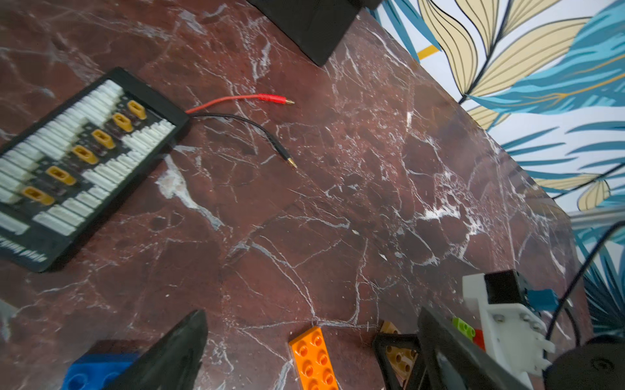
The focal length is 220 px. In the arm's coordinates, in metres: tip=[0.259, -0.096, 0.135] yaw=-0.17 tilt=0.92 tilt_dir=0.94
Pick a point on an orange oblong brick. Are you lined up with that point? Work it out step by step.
Orange oblong brick: pixel (317, 369)
Spot straight below the gripper: (242, 294)
Error right in the picture ~ 0.070 m
Error up in the picture ~ -0.061 m
Picture right, in the arm's axes = (cos(yaw), sin(yaw)) = (cos(-0.17), sin(-0.17)) = (0.986, -0.169)
Picture up, in the arm's axes = (-sin(yaw), cos(yaw)) = (0.169, 0.986)
Move = error right * picture right + error up * picture up = 0.070 * (0.986, -0.169) + (-0.061) * (0.169, 0.986) = (0.059, -0.072) m
Target = tip + move = (0.259, -0.096) + (0.059, -0.072) = (0.318, -0.168) m
Length of the move = sqrt(0.059**2 + (-0.072)**2) = 0.093 m
Lined up (within 0.02 m)? 0.093 >= 0.02, so no
